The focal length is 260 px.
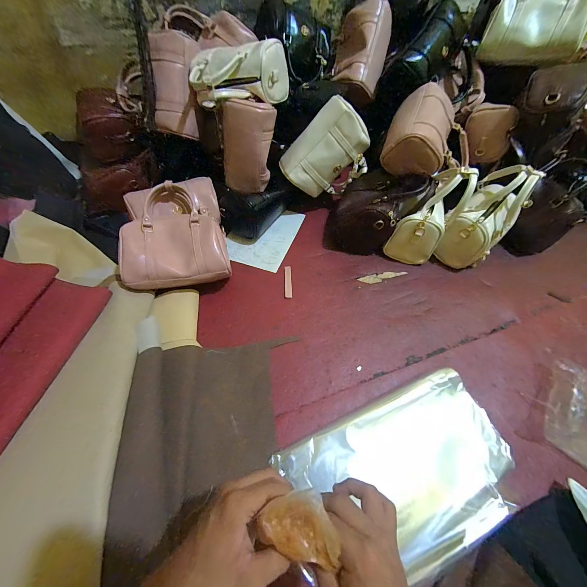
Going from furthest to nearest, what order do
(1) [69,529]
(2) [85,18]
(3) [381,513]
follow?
(2) [85,18] > (1) [69,529] > (3) [381,513]

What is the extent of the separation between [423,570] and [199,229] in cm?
71.4

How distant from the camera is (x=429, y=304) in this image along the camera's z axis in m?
0.655

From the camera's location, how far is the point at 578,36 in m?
0.675

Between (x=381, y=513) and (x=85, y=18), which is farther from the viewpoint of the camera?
(x=85, y=18)

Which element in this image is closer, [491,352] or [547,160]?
[491,352]

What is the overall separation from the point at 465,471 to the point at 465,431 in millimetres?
64

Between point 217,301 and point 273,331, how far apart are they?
6.08 inches

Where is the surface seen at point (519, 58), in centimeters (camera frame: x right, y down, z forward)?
(63.6, -66.1, 73.4)

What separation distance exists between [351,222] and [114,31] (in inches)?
34.66

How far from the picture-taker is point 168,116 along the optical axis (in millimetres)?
716

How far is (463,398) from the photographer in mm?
505

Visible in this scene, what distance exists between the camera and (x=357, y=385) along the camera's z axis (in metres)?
0.533

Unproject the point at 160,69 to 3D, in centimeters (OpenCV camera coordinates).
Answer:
(-33.5, -56.7, 65.8)

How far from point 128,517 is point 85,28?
1.159m

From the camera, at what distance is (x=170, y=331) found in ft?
1.755

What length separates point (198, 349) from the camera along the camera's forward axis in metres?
0.541

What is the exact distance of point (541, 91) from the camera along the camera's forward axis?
2.114 feet

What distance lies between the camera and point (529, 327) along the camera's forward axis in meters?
0.638

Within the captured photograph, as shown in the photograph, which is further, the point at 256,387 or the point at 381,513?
the point at 256,387

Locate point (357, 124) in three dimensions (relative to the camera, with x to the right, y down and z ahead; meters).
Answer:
(0.161, -0.426, 0.655)

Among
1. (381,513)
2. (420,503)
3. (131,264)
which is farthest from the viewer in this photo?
(131,264)

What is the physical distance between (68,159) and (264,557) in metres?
1.175
